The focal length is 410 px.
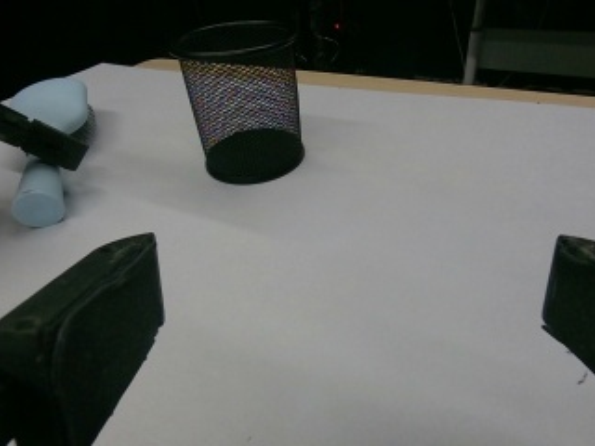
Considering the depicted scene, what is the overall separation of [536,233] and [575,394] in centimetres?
10.4

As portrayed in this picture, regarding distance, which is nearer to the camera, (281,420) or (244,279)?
(281,420)

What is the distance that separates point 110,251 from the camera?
7.8cm

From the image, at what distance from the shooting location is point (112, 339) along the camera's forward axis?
0.068m

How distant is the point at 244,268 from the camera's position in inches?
9.48

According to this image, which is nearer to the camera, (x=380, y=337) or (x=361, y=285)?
(x=380, y=337)

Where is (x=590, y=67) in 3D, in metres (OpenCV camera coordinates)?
(1.008, -0.535, 1.335)

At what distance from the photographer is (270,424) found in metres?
0.167

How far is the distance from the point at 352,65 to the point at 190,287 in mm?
1919

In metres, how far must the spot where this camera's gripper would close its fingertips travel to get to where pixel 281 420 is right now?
0.096

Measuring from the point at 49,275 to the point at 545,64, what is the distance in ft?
5.453

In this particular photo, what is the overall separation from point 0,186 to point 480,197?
38.5cm

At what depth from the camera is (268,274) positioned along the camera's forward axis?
23.5 cm

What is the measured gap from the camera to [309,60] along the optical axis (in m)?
1.889

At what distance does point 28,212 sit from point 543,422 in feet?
1.074

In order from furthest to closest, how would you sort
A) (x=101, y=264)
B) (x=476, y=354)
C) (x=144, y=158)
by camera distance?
(x=144, y=158) > (x=476, y=354) > (x=101, y=264)

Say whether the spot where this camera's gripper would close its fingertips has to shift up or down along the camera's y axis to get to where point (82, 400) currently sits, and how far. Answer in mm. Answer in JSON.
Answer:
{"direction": "down", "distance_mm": 20}

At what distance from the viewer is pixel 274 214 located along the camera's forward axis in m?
0.279

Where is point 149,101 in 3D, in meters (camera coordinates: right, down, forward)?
(-0.171, -0.142, 0.477)

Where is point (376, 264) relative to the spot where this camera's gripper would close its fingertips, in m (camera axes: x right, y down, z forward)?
(0.032, 0.018, 0.119)

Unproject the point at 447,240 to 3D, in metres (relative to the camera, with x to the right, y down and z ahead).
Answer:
(0.090, 0.011, 0.239)

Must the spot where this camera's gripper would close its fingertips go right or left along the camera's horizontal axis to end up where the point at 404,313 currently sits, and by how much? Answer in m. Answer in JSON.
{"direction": "right", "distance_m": 0.040}

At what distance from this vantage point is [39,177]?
11.93 inches

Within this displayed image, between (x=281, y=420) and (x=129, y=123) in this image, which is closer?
(x=281, y=420)

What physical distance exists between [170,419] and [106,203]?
19.3 centimetres

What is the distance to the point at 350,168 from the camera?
1.034 ft

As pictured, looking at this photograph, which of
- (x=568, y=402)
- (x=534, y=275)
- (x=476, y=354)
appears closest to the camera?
(x=568, y=402)
